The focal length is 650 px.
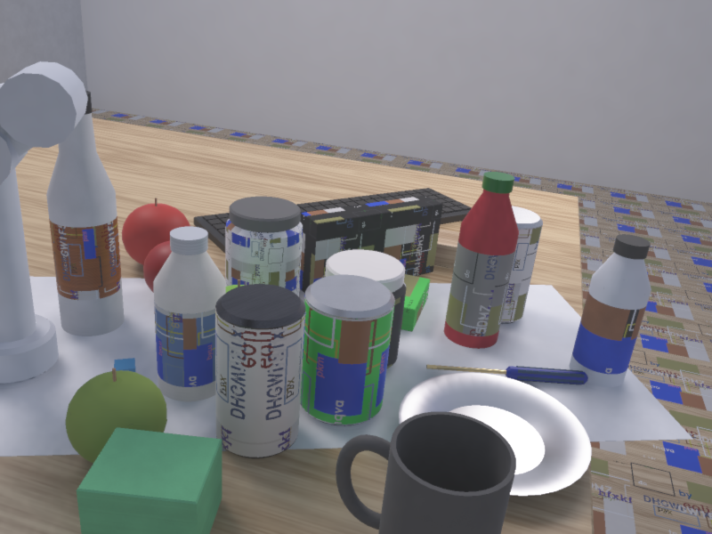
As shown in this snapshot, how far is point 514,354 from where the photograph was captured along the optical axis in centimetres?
68.0

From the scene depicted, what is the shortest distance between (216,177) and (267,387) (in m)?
0.742

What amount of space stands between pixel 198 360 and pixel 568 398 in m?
0.342

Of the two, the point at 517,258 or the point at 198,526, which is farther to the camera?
the point at 517,258

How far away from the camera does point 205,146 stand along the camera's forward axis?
133.5 cm

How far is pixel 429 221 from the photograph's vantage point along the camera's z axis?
0.813 meters

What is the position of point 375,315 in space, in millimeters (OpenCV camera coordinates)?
(15, 38, 507)

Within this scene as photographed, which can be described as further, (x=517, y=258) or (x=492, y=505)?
(x=517, y=258)

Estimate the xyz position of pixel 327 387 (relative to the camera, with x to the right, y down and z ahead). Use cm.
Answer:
(-2.4, 9.8, 53.0)

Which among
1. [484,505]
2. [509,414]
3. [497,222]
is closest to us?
[484,505]

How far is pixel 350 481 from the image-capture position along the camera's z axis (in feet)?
1.391

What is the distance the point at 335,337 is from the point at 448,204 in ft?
1.982

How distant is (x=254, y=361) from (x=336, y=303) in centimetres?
8.6

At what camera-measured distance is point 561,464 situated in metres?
0.511

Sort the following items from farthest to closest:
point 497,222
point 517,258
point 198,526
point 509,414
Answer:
point 517,258 → point 497,222 → point 509,414 → point 198,526

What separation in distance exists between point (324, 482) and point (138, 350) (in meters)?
0.247

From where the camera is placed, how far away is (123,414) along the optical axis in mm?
453

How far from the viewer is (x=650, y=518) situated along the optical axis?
133.5 cm

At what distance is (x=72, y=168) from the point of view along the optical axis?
0.582m

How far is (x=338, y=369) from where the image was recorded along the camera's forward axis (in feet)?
1.709

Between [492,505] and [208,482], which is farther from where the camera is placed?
[208,482]

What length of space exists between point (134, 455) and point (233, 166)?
0.862m

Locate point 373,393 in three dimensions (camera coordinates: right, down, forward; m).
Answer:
(0.014, 0.106, 0.542)
